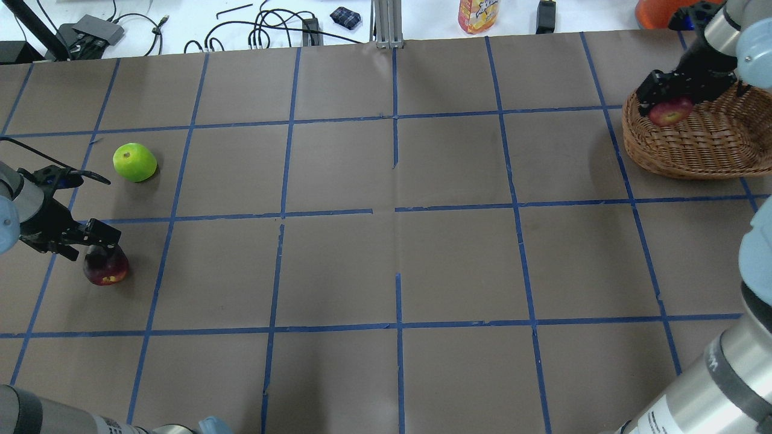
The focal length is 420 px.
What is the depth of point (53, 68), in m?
1.115
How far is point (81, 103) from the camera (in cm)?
105.4
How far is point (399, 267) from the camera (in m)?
0.833
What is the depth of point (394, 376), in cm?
74.8
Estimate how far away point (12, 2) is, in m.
1.073
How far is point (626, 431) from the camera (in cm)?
44.0
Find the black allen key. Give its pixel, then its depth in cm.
(244, 6), 128.5 cm
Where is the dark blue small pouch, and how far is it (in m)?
(348, 19), 1.206 m
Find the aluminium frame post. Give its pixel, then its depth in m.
(388, 13), 0.975 m
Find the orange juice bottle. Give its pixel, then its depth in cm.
(474, 16), 116.1 cm
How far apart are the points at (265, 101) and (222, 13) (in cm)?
46.8
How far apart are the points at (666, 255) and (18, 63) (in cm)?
163.4
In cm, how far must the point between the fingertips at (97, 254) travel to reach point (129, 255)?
5.6
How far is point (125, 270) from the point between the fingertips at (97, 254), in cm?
6.1
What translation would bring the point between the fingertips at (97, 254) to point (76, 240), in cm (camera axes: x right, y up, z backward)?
1.6, 3.3, 7.8
